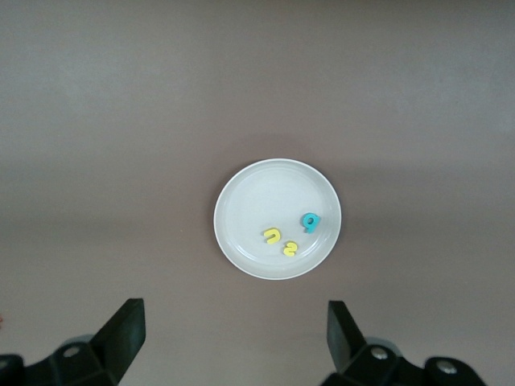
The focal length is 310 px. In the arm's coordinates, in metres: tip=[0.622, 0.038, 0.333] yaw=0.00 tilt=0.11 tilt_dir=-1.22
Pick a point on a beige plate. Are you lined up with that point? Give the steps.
Beige plate: pixel (257, 201)
Where the gripper would land: (242, 187)
Error right in the picture ≈ 0.024 m
Error up in the picture ≈ -0.023 m
Picture right, in the arm's axes = (cos(yaw), sin(yaw)) = (cos(0.00), sin(0.00)) = (1.000, 0.000)
Picture up, in the arm's axes = (-sin(yaw), cos(yaw)) = (0.000, 1.000)
Move = error right * picture right + error up * picture up = 0.024 * (1.000, 0.000) + (-0.023) * (0.000, 1.000) = (0.024, -0.023) m
New position = tip + move = (0.622, 0.038) + (0.024, -0.023) = (0.646, 0.015) m
Length of the move = sqrt(0.024^2 + (-0.023)^2) = 0.033 m
Lined up (within 0.02 m)? 0.033 >= 0.02, so no
